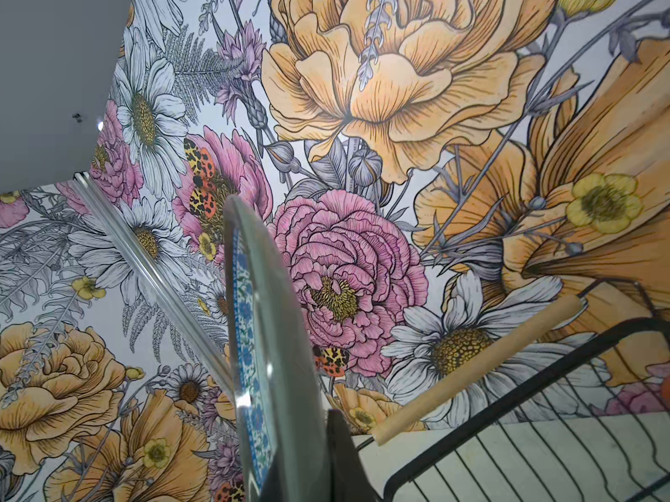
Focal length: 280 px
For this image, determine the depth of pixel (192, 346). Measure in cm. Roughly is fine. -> 77 cm
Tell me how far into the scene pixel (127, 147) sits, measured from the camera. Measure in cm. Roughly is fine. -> 66 cm
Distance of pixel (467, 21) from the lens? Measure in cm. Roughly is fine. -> 32 cm
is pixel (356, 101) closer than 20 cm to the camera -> No
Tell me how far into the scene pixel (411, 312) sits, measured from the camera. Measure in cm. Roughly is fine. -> 47 cm
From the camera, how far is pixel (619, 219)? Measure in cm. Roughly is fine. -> 32 cm
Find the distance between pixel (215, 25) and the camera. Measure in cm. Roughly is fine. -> 46 cm
